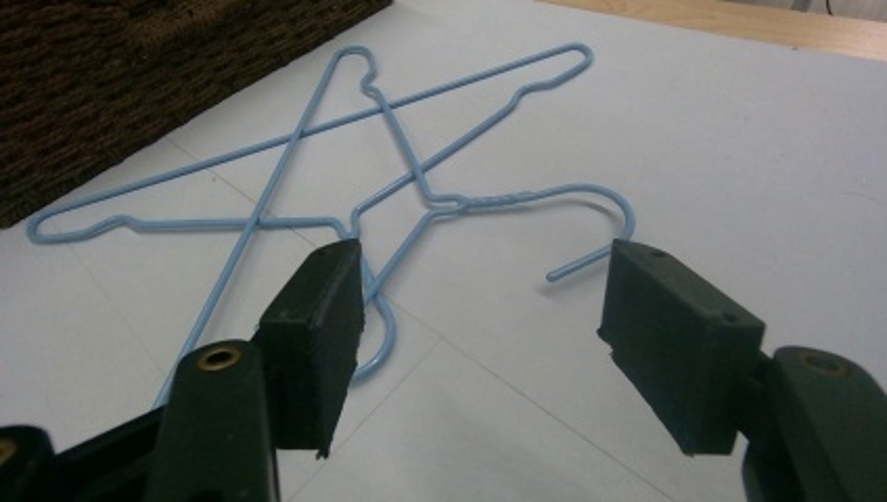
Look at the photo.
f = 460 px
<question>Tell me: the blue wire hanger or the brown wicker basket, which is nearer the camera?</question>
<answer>blue wire hanger</answer>
